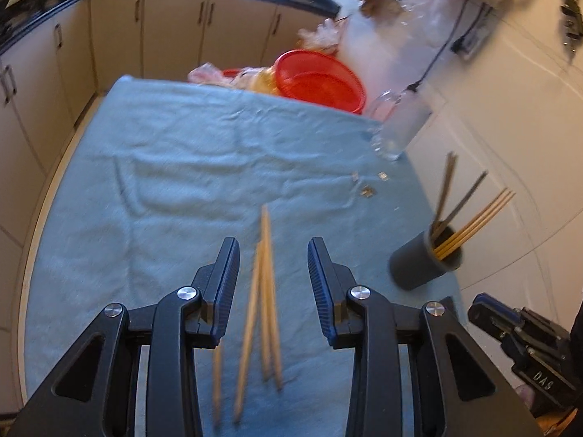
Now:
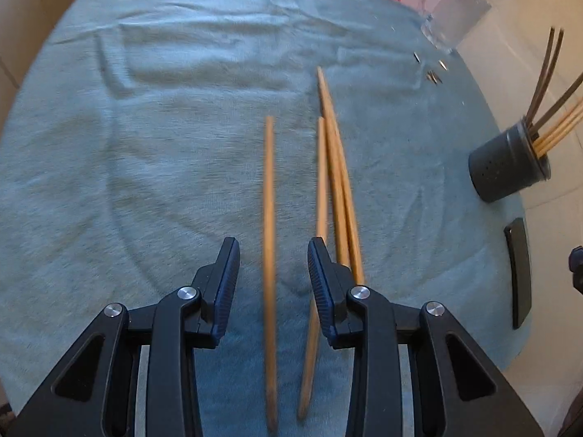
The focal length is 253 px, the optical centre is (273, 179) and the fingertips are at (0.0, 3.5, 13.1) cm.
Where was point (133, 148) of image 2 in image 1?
[143, 253]
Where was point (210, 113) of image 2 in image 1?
[190, 237]
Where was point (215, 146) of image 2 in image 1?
[193, 258]
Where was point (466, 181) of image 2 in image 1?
[383, 276]
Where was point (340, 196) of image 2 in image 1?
[266, 294]
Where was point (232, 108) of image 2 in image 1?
[204, 234]
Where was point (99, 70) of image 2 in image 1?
[118, 192]
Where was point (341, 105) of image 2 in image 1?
[276, 231]
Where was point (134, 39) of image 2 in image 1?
[142, 171]
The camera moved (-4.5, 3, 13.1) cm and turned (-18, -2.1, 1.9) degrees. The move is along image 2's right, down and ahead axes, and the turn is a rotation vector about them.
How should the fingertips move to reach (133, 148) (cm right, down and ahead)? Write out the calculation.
Same point in image 1: (143, 253)
Lens distortion: too large to triangulate
Estimated depth ≈ 16.3 cm
Right of the camera ≈ -10.3 cm
Down from the camera ≈ -2.3 cm
Offset = (right, down, depth) - fingertips = (-10.3, -2.3, 16.3) - (0.0, 3.5, 13.1) = (-10.3, -5.8, 3.2) cm
Between the fingers? no
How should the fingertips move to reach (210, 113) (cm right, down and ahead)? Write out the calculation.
Same point in image 1: (190, 237)
Lens distortion: too large to triangulate
Estimated depth ≈ 18.8 cm
Right of the camera ≈ -4.9 cm
Down from the camera ≈ -5.2 cm
Offset = (right, down, depth) - fingertips = (-4.9, -5.2, 18.8) - (0.0, 3.5, 13.1) = (-4.9, -8.7, 5.7) cm
Between the fingers? no
